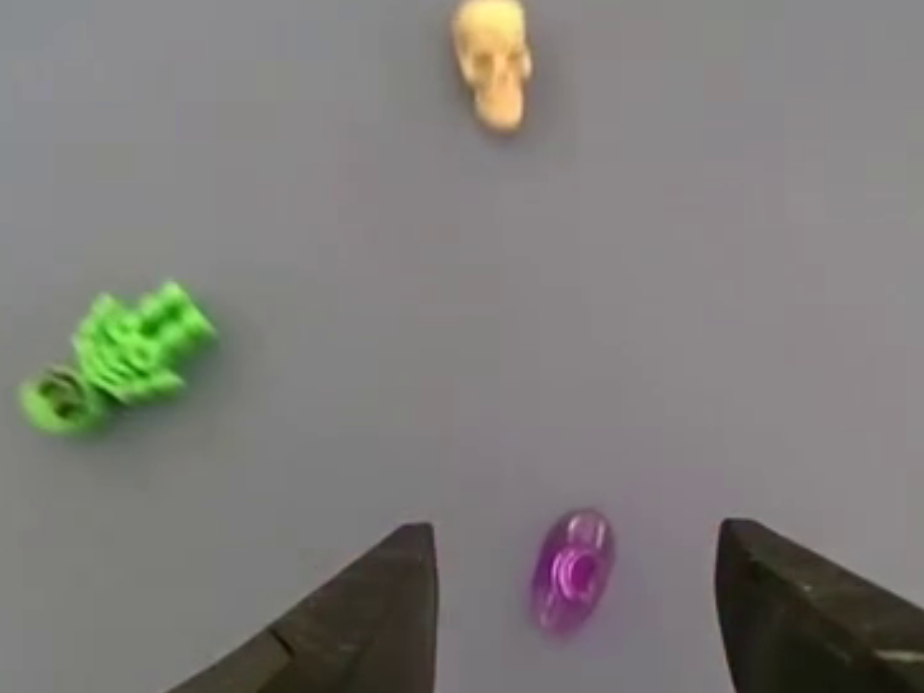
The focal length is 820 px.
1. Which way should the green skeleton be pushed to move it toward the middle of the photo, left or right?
Right.
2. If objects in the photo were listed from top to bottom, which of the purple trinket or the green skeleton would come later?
The purple trinket.
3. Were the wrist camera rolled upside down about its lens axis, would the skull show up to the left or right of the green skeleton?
Left.
